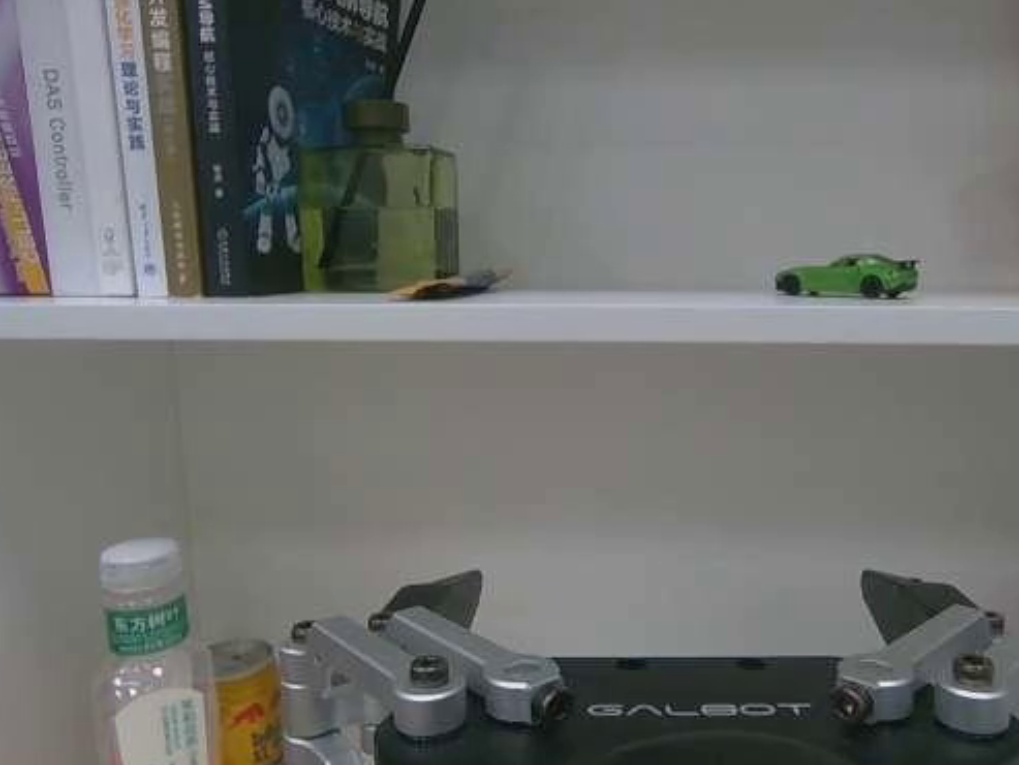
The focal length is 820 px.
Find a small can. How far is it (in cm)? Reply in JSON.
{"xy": [244, 662], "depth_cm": 57.0}
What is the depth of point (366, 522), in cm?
67.1
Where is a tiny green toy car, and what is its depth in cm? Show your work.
Pixel: (869, 276)
Edge pixels: (778, 277), (918, 277)
Size in pixels = 918 - 778 = 140 px
Real size ≈ 8.0 cm
Depth = focal length * real size / size in pixels = 820 * 8.0 / 140 = 46.9 cm
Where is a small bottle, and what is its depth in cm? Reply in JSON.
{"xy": [158, 718], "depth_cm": 45.1}
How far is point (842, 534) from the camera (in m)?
0.663
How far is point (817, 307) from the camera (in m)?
0.392
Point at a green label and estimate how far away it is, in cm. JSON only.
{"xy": [158, 627], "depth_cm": 45.7}
